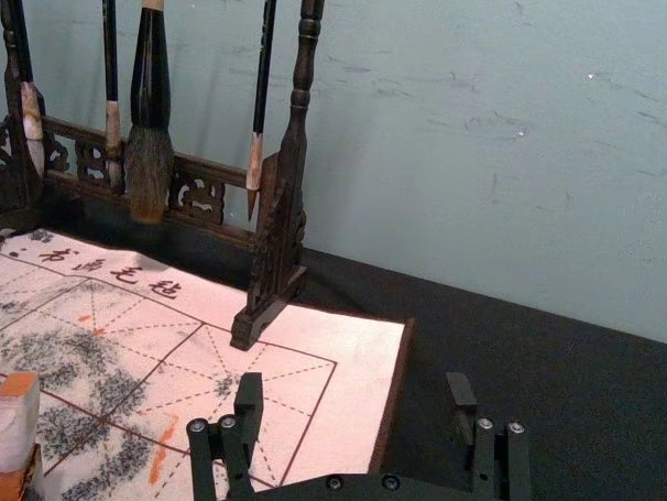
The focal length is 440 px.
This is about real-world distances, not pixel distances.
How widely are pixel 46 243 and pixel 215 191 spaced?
0.595 feet

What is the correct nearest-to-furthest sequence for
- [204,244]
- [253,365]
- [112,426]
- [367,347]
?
[112,426]
[253,365]
[367,347]
[204,244]

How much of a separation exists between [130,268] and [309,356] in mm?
172

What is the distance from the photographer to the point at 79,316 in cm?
29.2

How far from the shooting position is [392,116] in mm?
382

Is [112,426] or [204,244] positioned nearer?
[112,426]

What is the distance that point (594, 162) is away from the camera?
351mm

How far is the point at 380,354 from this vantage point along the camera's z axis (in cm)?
30.1

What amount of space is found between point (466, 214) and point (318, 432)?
24.2 centimetres

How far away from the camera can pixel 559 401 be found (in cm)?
29.3

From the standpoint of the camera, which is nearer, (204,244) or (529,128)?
(529,128)

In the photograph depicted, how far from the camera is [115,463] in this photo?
0.21 m

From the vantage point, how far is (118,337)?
282 millimetres

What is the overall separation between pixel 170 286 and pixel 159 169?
96 mm

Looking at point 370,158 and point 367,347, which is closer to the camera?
point 367,347

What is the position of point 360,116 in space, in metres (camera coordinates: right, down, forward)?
(0.024, -0.121, 0.390)

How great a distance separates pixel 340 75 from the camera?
1.254ft

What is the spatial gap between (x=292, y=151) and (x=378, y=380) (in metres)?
0.16

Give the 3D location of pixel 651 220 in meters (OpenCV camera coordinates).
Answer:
(0.262, -0.025, 0.355)

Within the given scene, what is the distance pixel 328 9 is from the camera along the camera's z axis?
36.7cm

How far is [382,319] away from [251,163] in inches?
6.00

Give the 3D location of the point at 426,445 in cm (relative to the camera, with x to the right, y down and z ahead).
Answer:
(5.3, 11.0, 24.4)

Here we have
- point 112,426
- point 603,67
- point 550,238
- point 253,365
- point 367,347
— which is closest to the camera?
point 112,426
